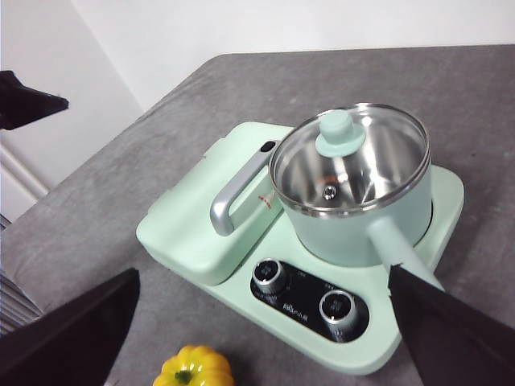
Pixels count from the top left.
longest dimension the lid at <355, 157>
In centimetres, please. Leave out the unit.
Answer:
15.4
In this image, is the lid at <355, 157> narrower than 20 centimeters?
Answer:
Yep.
